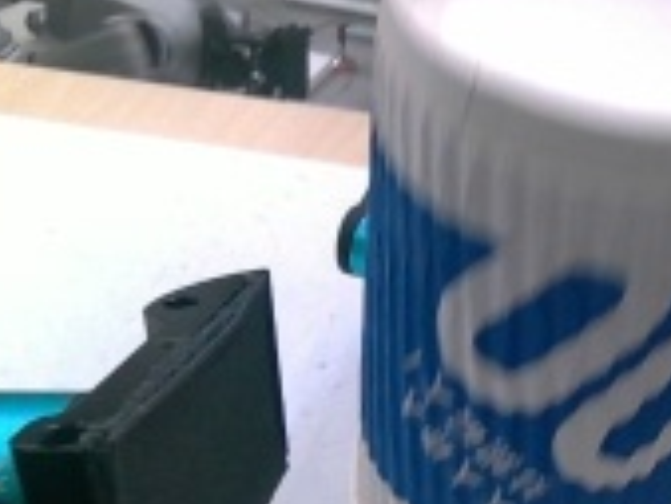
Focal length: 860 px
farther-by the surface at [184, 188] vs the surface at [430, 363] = 34.6 centimetres
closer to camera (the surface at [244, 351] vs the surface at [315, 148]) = The surface at [244, 351]
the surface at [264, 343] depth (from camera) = 9.8 centimetres
